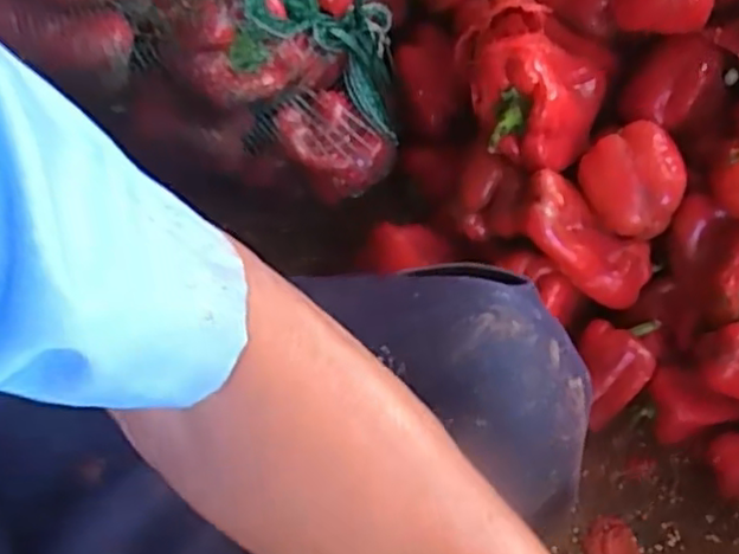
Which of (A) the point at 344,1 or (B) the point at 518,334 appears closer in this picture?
(B) the point at 518,334

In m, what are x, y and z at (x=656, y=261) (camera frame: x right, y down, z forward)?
(0.259, -0.016, 0.679)

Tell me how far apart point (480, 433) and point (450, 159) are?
535 millimetres

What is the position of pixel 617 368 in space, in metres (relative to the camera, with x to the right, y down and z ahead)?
(0.208, 0.076, 0.628)

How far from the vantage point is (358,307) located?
351 mm

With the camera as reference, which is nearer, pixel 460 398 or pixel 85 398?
pixel 85 398

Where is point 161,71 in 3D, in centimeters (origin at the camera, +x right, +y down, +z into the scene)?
(-15.9, -16.1, 71.2)

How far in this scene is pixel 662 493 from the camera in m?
0.645

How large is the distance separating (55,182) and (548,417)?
18.8 cm

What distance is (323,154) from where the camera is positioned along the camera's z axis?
0.758 metres

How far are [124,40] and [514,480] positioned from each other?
21.60 inches

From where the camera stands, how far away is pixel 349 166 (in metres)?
0.761

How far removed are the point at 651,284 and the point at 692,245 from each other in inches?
2.09

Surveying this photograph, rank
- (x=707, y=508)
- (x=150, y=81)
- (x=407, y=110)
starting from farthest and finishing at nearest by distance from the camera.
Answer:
(x=407, y=110)
(x=150, y=81)
(x=707, y=508)

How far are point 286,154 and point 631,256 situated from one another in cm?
33.7

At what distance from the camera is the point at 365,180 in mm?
768

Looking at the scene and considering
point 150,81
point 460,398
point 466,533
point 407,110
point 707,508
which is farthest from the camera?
point 407,110

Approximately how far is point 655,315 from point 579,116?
0.187m

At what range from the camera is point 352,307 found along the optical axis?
0.353 meters

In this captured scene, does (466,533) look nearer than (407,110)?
Yes

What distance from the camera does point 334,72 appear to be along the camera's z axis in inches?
30.62

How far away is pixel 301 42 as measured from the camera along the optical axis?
745 mm

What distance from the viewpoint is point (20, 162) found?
25.4 centimetres
